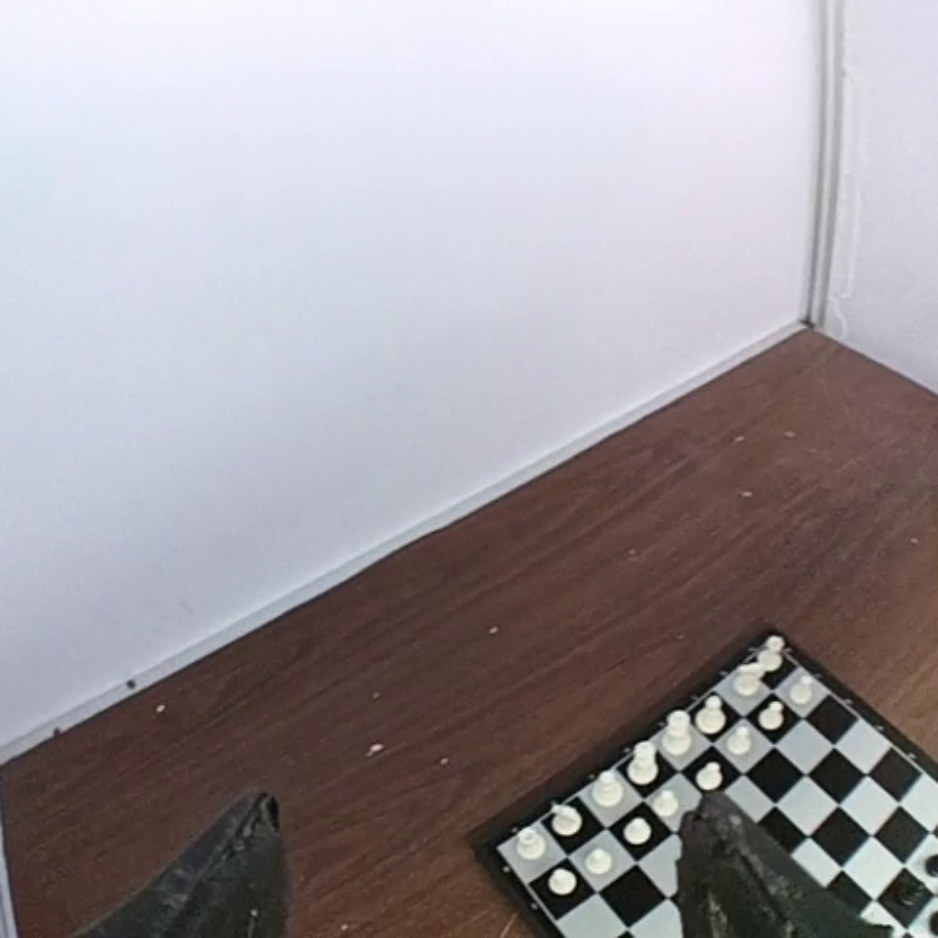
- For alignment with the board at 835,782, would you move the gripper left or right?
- Right, judging by the image.
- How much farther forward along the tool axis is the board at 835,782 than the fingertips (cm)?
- Roughly 19.4 centimeters.
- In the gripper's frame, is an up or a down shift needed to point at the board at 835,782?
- Move down.
